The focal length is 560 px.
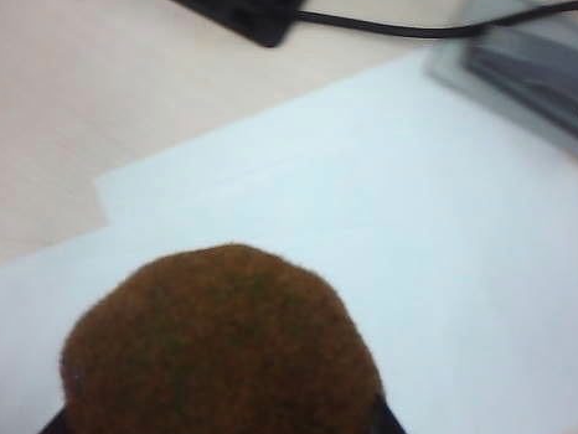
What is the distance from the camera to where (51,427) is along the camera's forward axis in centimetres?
8.7

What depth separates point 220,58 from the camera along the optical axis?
14.90 inches

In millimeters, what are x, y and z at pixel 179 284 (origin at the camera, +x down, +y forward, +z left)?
(11, 92, 18)

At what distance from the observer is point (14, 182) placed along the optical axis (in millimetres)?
356

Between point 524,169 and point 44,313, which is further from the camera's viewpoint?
point 524,169

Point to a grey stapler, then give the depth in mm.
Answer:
(566, 94), 369 mm

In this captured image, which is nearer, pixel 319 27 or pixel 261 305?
pixel 261 305

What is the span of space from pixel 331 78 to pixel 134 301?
317mm

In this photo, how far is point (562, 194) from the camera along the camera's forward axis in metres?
0.386

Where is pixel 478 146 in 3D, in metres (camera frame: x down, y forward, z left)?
(-0.048, 0.385, -0.129)

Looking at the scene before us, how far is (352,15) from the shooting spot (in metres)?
0.391

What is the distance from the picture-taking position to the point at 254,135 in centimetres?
37.3

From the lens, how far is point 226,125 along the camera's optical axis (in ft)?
1.222

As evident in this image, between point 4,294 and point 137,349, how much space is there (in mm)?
302

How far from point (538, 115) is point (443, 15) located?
0.097m

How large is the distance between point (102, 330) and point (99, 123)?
0.303 meters

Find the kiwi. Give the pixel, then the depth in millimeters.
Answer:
[218,366], 85 millimeters

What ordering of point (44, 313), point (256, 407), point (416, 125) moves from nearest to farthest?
point (256, 407), point (44, 313), point (416, 125)

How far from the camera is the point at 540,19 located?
0.397 metres
